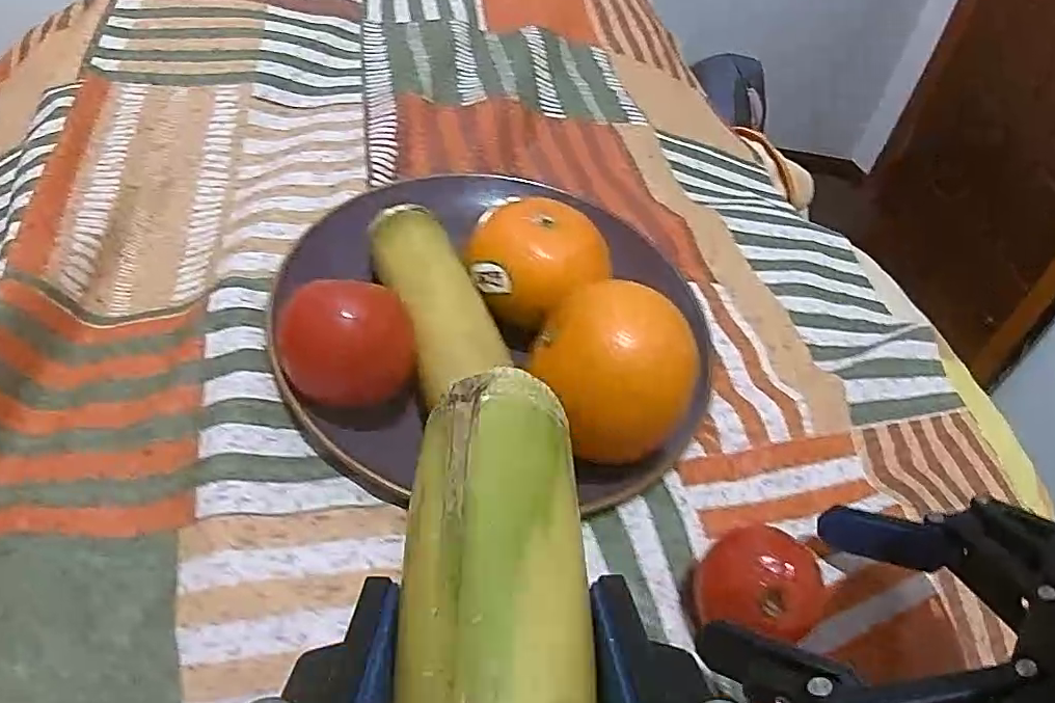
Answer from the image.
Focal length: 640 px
Prompt: If a printer prints this photo starting from its bottom edge, which of the tomato at x=348, y=340 or the yellow-green corn cob gets printed first?
Response: the yellow-green corn cob

Prompt: If this photo were flipped upside down, would the tomato at x=348, y=340 appear below the yellow-green corn cob?
Response: yes

Prompt: Starting at the camera, which would the arm touch after the longer straight move, the yellow-green corn cob or the tomato at x=348, y=340?
Response: the tomato

